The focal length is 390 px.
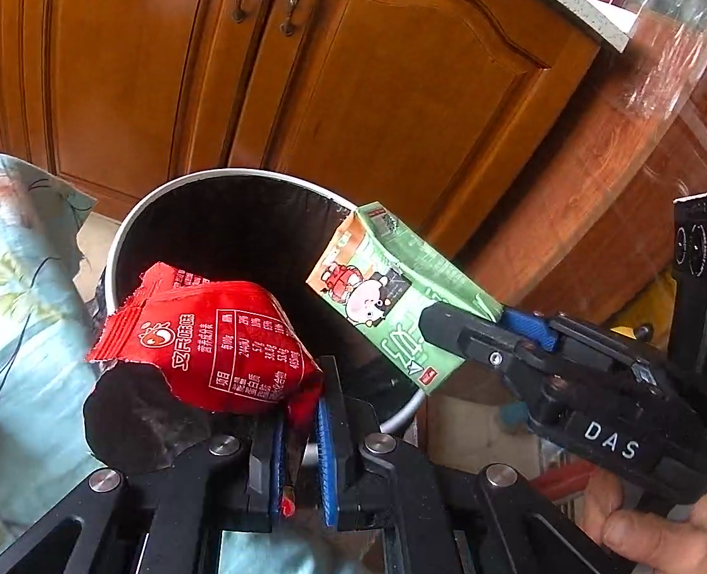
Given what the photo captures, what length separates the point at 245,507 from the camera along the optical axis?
0.068 meters

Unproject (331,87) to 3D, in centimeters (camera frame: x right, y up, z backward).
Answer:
(-2.3, 27.3, -49.5)

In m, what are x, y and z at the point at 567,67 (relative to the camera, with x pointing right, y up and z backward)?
(0.339, 0.319, -0.465)

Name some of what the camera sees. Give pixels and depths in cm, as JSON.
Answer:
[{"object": "carton", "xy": [389, 299], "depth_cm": 16.0}, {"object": "red snack wrapper", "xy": [218, 343], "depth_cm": 9.2}]

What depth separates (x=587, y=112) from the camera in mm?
574

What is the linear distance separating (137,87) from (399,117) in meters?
0.403

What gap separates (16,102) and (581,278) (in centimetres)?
114.3

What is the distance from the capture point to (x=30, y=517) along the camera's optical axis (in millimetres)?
110

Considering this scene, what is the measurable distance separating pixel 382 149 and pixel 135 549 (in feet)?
1.935

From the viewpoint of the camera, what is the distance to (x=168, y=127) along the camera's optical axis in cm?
53.7

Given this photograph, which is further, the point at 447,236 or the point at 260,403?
the point at 447,236

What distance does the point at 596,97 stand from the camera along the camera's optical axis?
0.550 metres

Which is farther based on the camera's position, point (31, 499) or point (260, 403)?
point (31, 499)

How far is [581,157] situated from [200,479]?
2.406 ft

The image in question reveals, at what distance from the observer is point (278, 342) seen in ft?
0.334

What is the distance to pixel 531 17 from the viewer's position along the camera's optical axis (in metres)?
0.409

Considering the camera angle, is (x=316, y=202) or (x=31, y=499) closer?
(x=31, y=499)

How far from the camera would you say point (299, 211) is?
0.904ft
